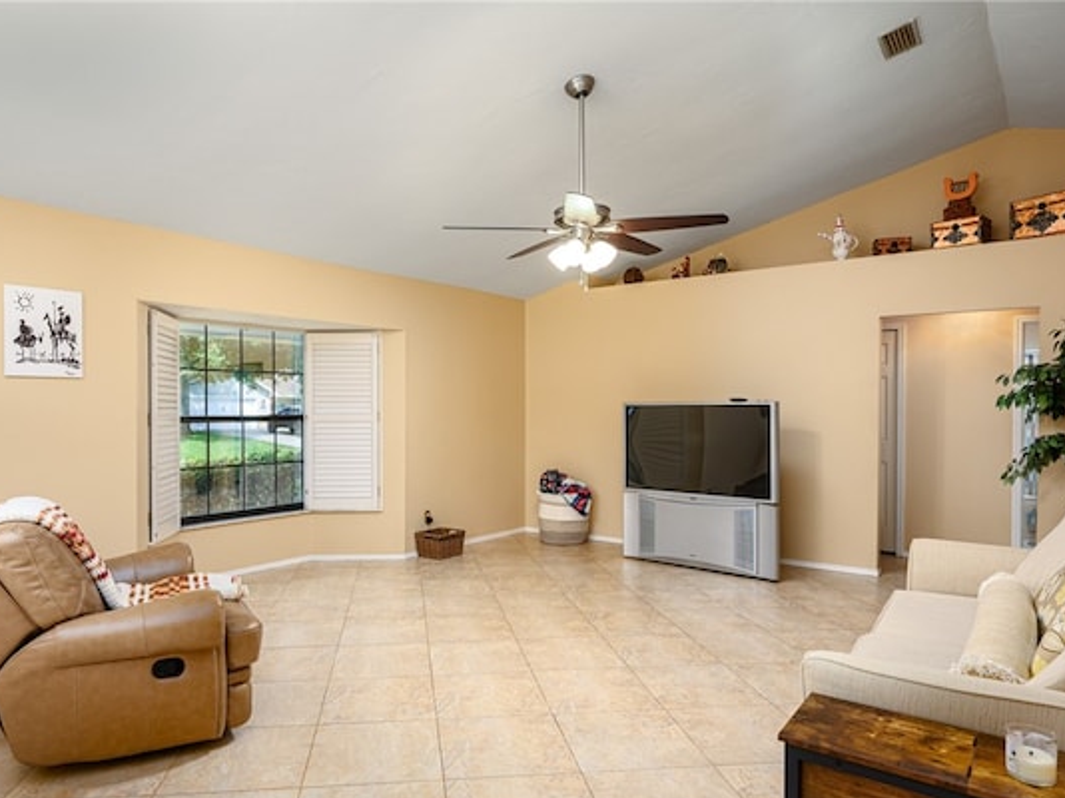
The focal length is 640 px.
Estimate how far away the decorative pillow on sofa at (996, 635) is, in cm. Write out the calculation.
Edges: (1010, 573), (988, 679)
Actual size ≈ 32.1 cm
Apparent size = sqrt((1010 - 988)^2 + (679 - 573)^2) = 108 px
Depth = focal length * actual size / apparent size = 640 * 32.1 / 108 = 190.2 cm
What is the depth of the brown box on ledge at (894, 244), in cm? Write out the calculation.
Edges: (871, 247), (912, 242)
Actual size ≈ 32.5 cm
Apparent size = sqrt((912 - 871)^2 + (247 - 242)^2) = 41 px
Depth = focal length * actual size / apparent size = 640 * 32.5 / 41 = 507.3 cm
